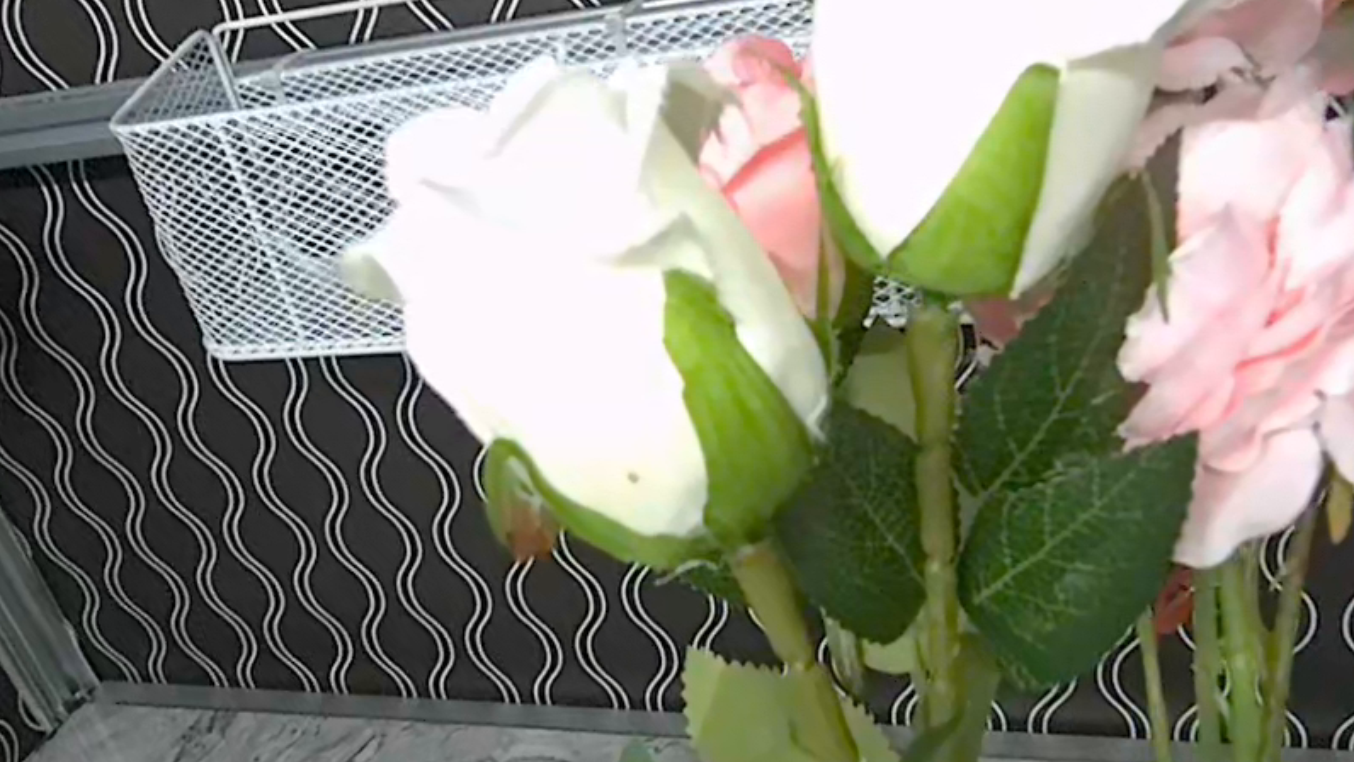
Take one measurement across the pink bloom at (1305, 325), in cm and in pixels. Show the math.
Real span ≈ 5.1 cm
Edges: (1305, 119), (1305, 509)
Span in the image = 509 - 119 = 390 px
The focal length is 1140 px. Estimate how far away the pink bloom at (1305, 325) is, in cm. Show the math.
Distance = focal length * real span / span in the image = 1140 * 5.1 / 390 = 14.9 cm
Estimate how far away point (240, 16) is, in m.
0.596
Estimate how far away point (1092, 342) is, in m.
0.155
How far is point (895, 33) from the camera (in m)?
0.129
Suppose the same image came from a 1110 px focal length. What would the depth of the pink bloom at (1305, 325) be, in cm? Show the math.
Distance = focal length * real span / span in the image = 1110 * 5.1 / 390 = 14.5 cm
